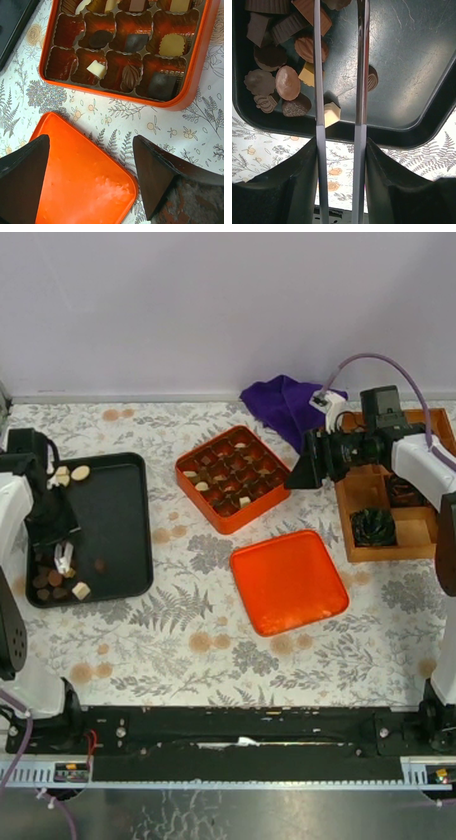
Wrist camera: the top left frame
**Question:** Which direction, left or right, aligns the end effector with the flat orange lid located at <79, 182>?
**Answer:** Left

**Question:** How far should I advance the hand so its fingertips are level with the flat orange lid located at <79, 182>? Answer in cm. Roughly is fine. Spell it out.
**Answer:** Three centimetres

